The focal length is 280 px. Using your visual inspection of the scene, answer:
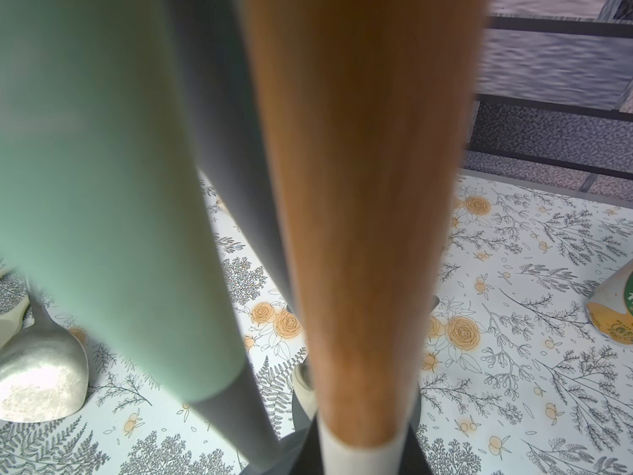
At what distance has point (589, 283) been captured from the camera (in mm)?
327

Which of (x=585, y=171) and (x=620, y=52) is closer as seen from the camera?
(x=620, y=52)

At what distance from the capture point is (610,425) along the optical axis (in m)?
0.25

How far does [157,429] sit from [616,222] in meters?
0.66

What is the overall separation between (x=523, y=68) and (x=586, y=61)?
0.241 ft

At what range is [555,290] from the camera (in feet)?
1.09

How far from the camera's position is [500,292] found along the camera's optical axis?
1.129 ft

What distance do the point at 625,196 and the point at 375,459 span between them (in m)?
0.62

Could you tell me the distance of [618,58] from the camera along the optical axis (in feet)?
1.01

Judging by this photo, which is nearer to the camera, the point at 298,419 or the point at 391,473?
the point at 391,473

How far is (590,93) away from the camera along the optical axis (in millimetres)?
346

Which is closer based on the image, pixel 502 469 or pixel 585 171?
pixel 502 469

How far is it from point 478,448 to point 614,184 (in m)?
0.45

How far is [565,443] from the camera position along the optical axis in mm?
248

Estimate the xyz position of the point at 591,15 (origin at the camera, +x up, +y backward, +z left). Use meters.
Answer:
(0.250, -0.298, -0.332)

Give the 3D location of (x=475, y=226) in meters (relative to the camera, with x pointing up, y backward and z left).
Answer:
(0.016, -0.408, -0.246)

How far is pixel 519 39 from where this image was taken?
1.142ft

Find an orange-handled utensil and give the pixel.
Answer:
(367, 201)
